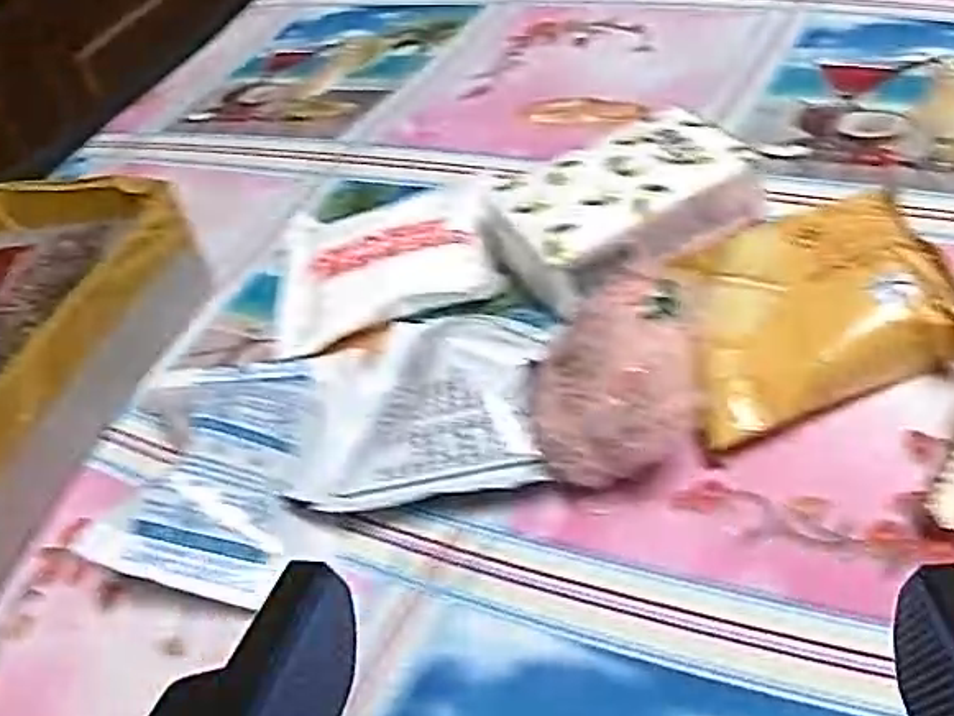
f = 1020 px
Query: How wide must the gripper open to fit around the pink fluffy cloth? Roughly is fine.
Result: 0.04 m.
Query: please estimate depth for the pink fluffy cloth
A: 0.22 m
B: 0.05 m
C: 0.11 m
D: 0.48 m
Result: A
